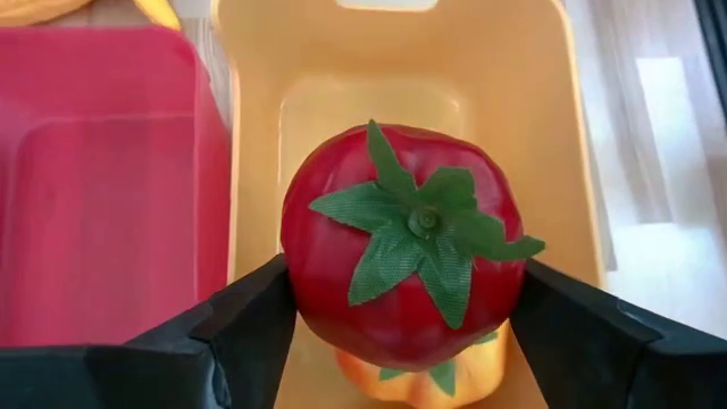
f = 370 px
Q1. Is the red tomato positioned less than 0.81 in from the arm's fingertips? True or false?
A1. false

